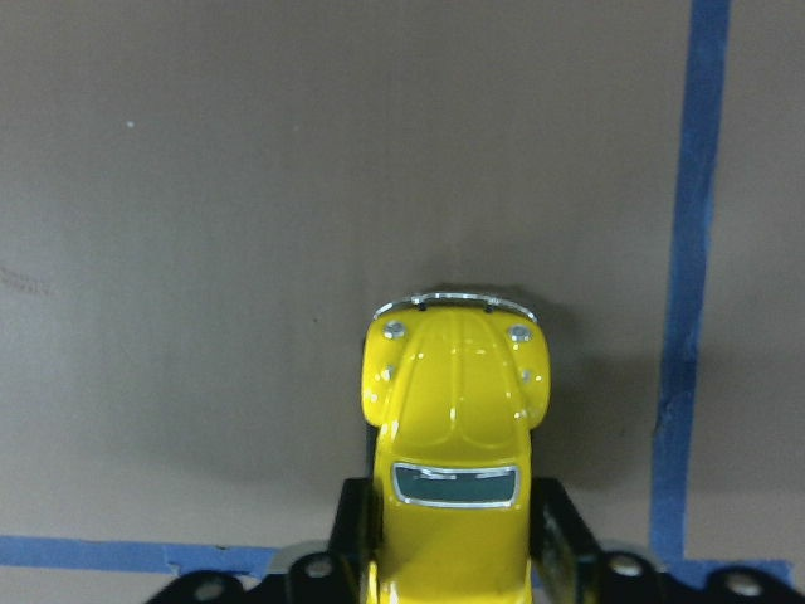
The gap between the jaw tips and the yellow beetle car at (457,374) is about 0.049 m.
